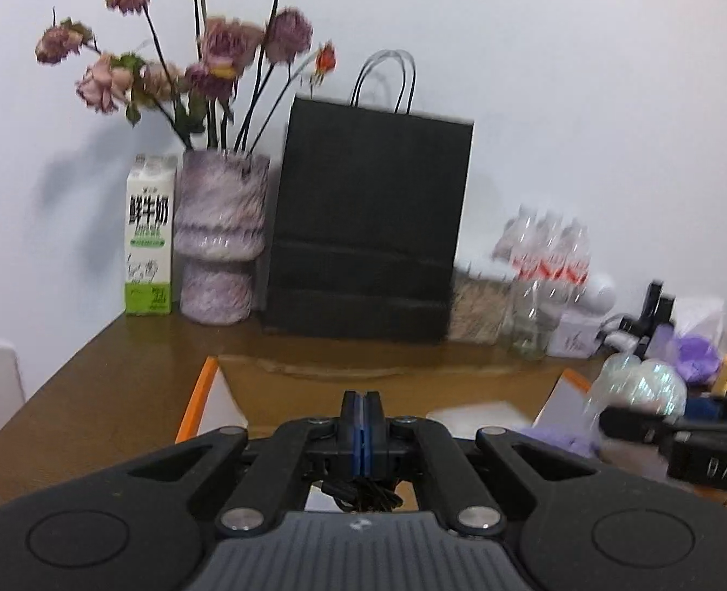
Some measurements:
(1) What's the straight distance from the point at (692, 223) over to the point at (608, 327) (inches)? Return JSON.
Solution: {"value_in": 15.3}
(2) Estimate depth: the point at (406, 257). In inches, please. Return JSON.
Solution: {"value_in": 22.0}
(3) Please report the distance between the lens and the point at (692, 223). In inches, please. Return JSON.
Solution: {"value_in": 29.2}
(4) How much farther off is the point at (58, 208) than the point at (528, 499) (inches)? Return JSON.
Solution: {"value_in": 19.8}
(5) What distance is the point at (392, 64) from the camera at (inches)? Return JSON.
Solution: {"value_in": 23.0}
